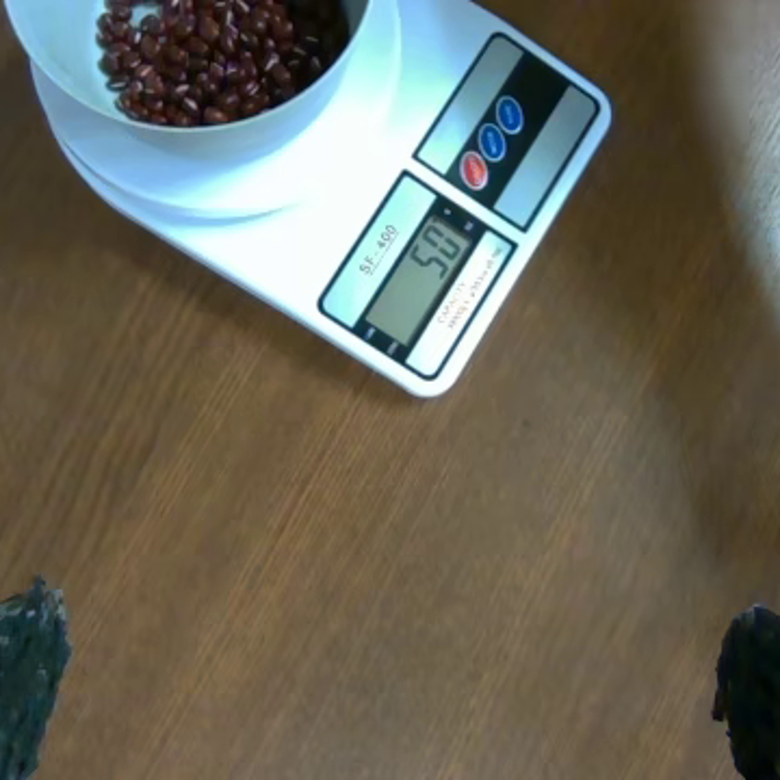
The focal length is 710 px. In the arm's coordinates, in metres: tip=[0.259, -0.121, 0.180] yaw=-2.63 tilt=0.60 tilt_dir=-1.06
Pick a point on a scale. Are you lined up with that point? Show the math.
Scale: pixel (375, 226)
Going straight down, the gripper lands at: (398, 544)
Gap right in the picture ≈ -0.011 m
Gap up in the picture ≈ 0.125 m
Picture right, in the arm's axes = (cos(yaw), sin(yaw)) = (cos(-2.63), sin(-2.63)) = (-0.872, -0.490)
Picture up, in the arm's axes = (-sin(yaw), cos(yaw)) = (0.490, -0.872)
Move = gap right * picture right + gap up * picture up = -0.011 * (-0.872, -0.490) + 0.125 * (0.490, -0.872) = (0.071, -0.104) m
New position = tip + move = (0.259, -0.121) + (0.071, -0.104) = (0.330, -0.225) m
Length of the move = sqrt(0.071^2 + (-0.104)^2) = 0.126 m
Lined up (within 0.02 m)? 0.126 >= 0.02, so no
